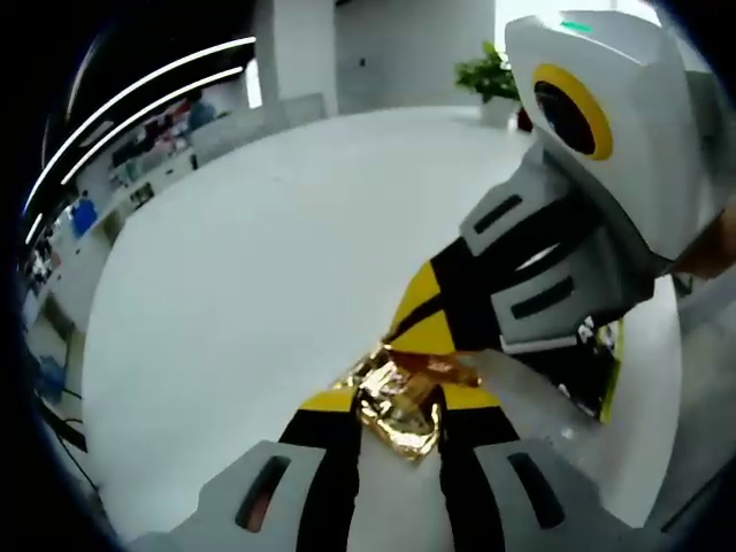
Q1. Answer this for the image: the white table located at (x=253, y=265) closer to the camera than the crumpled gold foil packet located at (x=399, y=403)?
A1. No.

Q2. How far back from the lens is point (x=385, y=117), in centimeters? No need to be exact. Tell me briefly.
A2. Seen from the camera, point (x=385, y=117) lies at a depth of 77 centimeters.

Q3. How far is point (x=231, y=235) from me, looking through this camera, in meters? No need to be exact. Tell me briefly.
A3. Point (x=231, y=235) lies at roughly 0.24 meters from the camera.

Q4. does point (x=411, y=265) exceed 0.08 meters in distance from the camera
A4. Yes.

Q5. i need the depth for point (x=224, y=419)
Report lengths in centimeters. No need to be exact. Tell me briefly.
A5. Along the camera's viewing axis, point (x=224, y=419) is 11 centimeters out.

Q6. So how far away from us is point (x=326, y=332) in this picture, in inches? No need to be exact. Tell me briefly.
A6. From the lens, point (x=326, y=332) is about 6 inches away.

